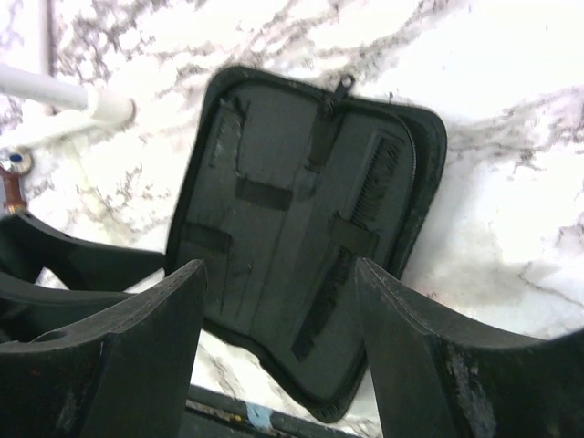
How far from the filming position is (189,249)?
0.296m

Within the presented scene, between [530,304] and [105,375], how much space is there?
0.693ft

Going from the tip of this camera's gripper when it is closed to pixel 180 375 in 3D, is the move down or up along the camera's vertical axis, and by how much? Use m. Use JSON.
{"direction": "down", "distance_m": 0.029}

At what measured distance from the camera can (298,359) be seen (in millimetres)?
266

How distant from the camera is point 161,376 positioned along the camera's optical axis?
0.320ft

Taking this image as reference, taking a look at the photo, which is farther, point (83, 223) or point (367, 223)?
point (83, 223)

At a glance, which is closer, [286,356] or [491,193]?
[491,193]

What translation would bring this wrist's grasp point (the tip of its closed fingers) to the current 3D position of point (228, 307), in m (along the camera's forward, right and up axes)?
(0.152, -0.049, -0.053)

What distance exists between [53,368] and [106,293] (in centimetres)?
19.3

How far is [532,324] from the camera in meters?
0.196

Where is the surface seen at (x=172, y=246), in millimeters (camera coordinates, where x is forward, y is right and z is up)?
(297, -102, -21)

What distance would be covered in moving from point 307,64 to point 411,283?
0.176 meters

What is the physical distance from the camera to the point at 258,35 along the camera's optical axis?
293 mm

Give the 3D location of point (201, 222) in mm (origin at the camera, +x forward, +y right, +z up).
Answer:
(289, -75, -1)

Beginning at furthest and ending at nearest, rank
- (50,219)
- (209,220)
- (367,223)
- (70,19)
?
(50,219) > (70,19) > (209,220) > (367,223)

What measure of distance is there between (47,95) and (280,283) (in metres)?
0.268

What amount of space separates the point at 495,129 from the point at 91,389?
221 millimetres

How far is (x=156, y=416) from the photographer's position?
3.70 inches

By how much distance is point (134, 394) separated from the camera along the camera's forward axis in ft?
0.269

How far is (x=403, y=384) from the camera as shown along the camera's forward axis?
86 millimetres

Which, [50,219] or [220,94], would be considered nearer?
[220,94]

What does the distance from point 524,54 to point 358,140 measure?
101mm

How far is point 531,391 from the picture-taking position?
0.146 feet

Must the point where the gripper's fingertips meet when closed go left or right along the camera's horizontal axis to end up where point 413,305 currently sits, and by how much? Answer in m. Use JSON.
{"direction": "right", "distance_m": 0.037}

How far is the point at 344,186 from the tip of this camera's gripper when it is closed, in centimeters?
11.0

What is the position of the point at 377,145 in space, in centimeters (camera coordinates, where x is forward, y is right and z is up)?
(22.7, 5.3, 4.8)

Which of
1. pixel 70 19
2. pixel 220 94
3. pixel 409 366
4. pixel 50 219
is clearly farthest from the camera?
pixel 50 219
